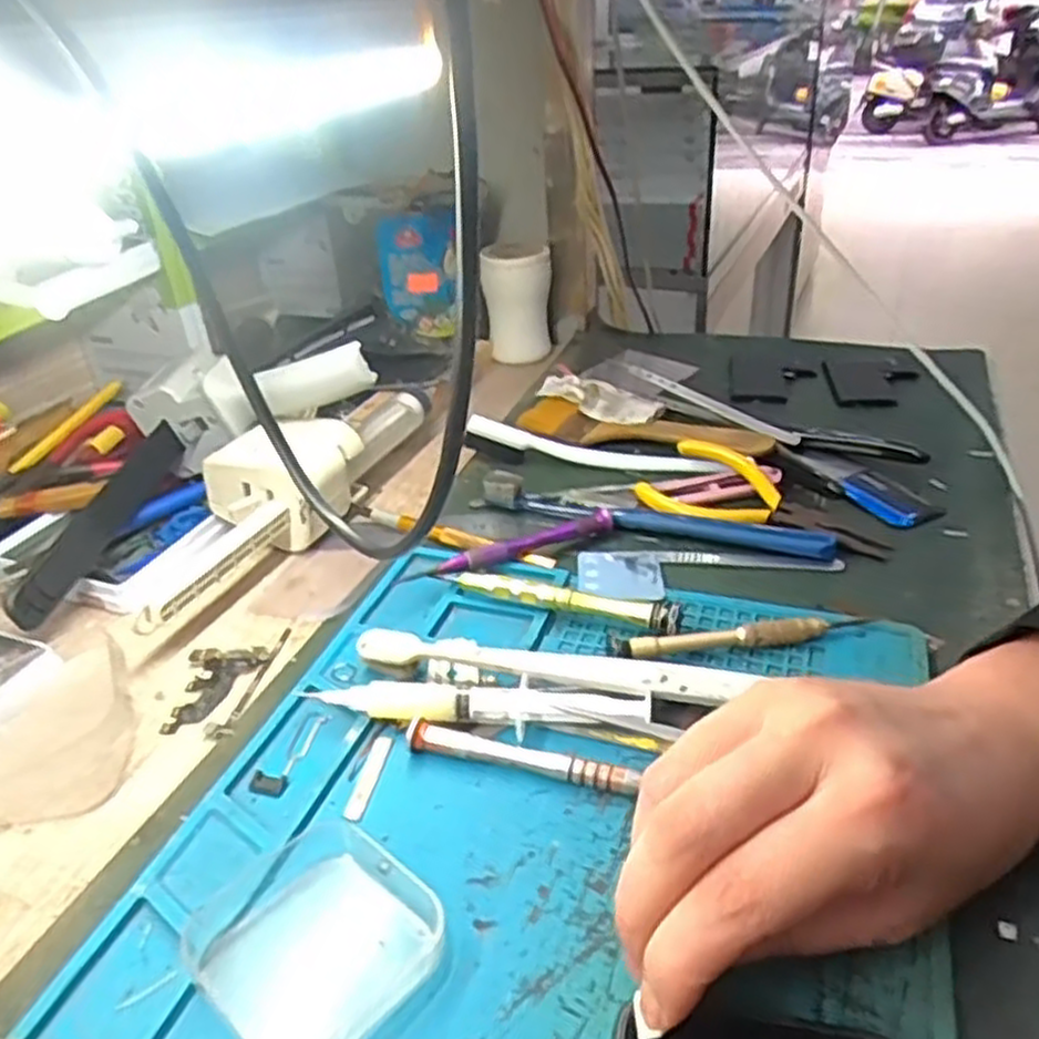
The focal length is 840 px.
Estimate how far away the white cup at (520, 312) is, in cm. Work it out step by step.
Edges: (516, 245), (516, 365)
Actual size parallel to the image plane ≈ 9.4 cm
Size in pixels = 365 - 245 = 120 px
Depth = focal length × actual size / size in pixels = 840 × 9.4 / 120 = 65.8 cm
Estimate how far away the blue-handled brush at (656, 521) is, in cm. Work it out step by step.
Edges: (484, 486), (835, 553)
Actual size parallel to the image plane ≈ 19.0 cm
Size in pixels = √((835 - 484)² + (553 - 486)²) = 357 px
Depth = focal length × actual size / size in pixels = 840 × 19.0 / 357 = 44.7 cm
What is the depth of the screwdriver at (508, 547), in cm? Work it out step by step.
Edges: (401, 580), (613, 519)
Actual size parallel to the image plane ≈ 11.1 cm
Size in pixels = √((613 - 401)² + (580 - 519)²) = 221 px
Depth = focal length × actual size / size in pixels = 840 × 11.1 / 221 = 42.2 cm
